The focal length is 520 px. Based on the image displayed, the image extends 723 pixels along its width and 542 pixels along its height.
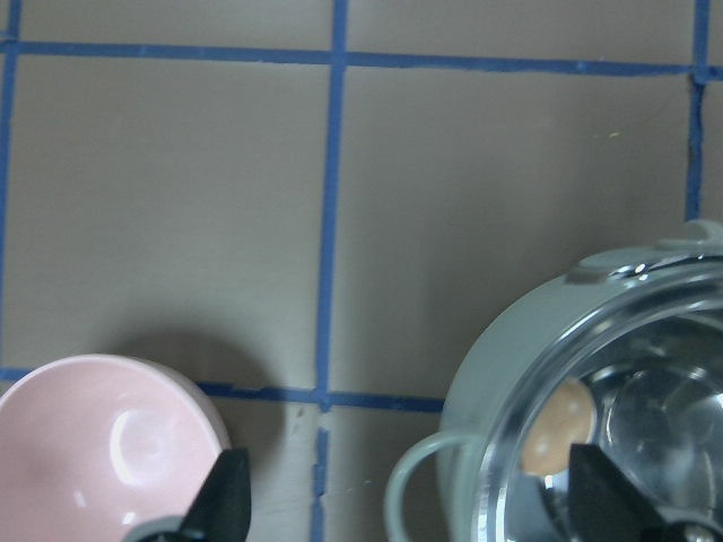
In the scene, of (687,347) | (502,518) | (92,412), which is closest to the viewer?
(502,518)

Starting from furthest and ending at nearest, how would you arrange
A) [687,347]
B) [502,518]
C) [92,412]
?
1. [92,412]
2. [687,347]
3. [502,518]

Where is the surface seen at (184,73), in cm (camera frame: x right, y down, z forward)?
(-13.0, -14.0, 37.2)

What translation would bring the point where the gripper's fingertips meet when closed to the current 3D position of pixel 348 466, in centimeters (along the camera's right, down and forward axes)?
(-2.4, 7.9, 20.5)

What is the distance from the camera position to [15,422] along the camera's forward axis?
1.018 ft

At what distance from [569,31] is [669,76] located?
0.245ft

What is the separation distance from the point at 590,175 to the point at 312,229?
0.196 meters

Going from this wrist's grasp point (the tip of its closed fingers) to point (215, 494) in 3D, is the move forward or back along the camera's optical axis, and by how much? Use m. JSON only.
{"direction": "back", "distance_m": 0.040}

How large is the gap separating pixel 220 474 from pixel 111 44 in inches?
14.04

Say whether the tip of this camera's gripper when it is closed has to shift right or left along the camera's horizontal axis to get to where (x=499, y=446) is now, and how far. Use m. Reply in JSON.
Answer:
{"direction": "right", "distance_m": 0.049}

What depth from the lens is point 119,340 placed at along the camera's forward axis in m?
0.374

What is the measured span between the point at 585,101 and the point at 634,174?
2.39 inches

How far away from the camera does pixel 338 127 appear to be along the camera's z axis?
0.367 meters

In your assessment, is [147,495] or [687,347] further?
[147,495]

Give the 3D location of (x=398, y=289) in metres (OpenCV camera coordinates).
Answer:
(0.022, 0.014, 0.365)

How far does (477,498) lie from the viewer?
0.246 meters

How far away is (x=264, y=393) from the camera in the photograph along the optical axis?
36.7cm

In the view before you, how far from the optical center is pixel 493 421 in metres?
0.240

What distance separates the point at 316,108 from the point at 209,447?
0.810 ft

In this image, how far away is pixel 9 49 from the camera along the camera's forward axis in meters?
0.378

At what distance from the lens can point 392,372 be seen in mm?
365

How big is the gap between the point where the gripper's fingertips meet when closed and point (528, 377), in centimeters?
9.8

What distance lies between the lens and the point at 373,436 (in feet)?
1.197

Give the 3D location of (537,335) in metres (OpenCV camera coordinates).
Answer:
(0.082, 0.032, 0.250)

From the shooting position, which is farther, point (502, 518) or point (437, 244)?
point (437, 244)

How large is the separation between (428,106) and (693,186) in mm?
189

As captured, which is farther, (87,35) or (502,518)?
(87,35)
